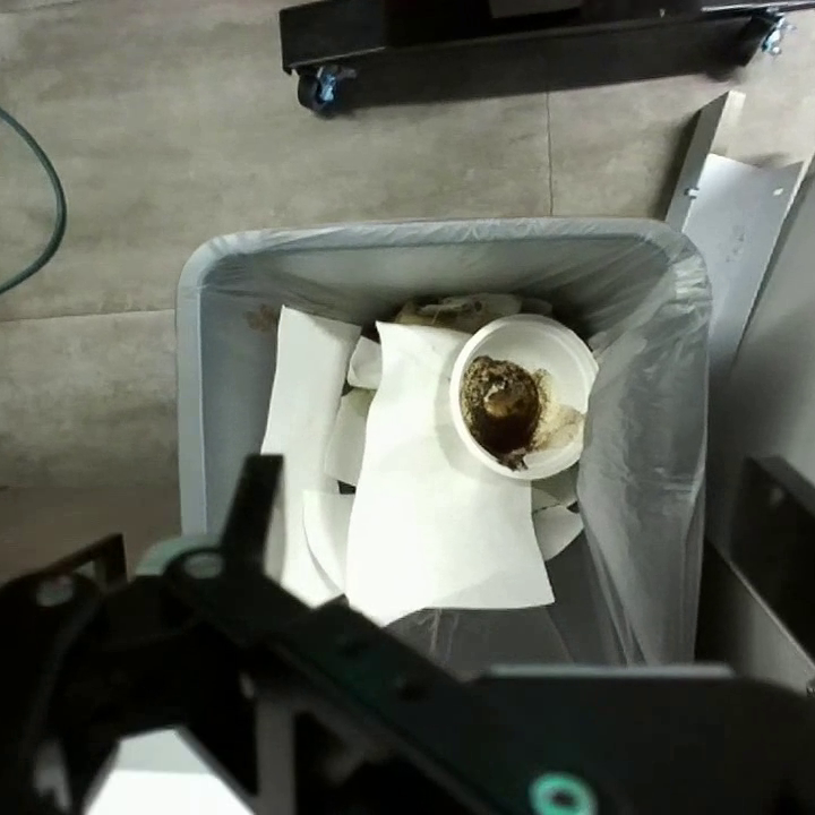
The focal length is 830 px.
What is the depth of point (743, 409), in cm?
78.8
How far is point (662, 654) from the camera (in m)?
0.610
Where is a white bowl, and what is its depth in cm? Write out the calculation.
Location: (528, 341)
Edge pixels: (504, 474), (536, 314)
Size in pixels = √((536 - 504)² + (474 - 314)²) = 163 px
Physical size ≈ 15.3 cm
Distance from the camera = focal length · physical size / size in pixels = 830 · 15.3 / 163 = 77.9 cm
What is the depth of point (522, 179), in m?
1.092
